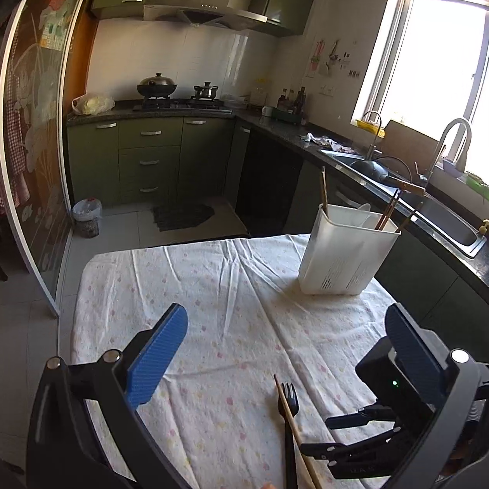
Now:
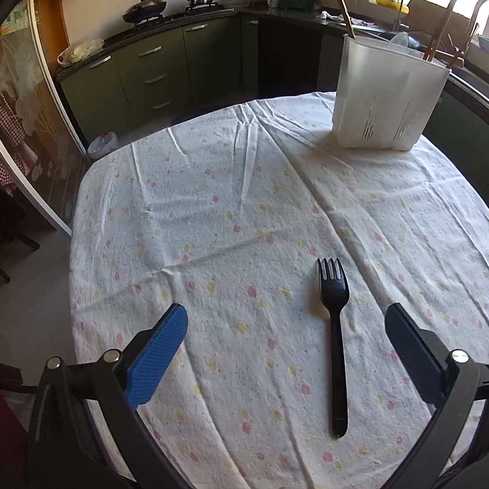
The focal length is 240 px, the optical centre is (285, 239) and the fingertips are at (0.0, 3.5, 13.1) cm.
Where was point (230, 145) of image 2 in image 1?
[216, 281]
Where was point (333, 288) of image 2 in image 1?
[288, 403]
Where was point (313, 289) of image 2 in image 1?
[273, 403]
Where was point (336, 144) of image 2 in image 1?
[299, 291]
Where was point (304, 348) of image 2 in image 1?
[265, 440]
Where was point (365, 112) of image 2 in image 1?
[325, 270]
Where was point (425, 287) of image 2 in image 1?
[357, 403]
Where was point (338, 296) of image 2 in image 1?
[290, 409]
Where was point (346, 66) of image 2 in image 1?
[316, 234]
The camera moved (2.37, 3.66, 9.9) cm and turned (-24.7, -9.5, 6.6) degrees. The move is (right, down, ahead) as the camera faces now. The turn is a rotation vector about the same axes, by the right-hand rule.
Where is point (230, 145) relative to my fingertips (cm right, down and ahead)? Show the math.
Match in image 1: (216, 281)
Lens distortion: too large to triangulate
Estimated depth ≈ 30.5 cm
Right of the camera ≈ -7.6 cm
Down from the camera ≈ -13.0 cm
Offset = (right, down, depth) - fingertips = (-7.6, -13.0, 30.5) - (0.0, 3.5, 13.1) = (-7.6, -16.5, 17.4) cm
Would the fingertips close on that exact spot? no
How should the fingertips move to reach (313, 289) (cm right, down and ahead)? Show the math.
Match in image 1: (273, 403)
Lens distortion: too large to triangulate
Estimated depth ≈ 21.0 cm
Right of the camera = (x - centre x) · depth / focal length = (313 - 285) · 21.0 / 240 = 2.5 cm
Down from the camera = (y - centre y) · depth / focal length = (289 - 239) · 21.0 / 240 = 4.4 cm
Offset = (right, down, depth) - fingertips = (2.5, 4.4, 21.0) - (0.0, 3.5, 13.1) = (2.5, 0.9, 7.9) cm
Would the fingertips close on that exact spot? no
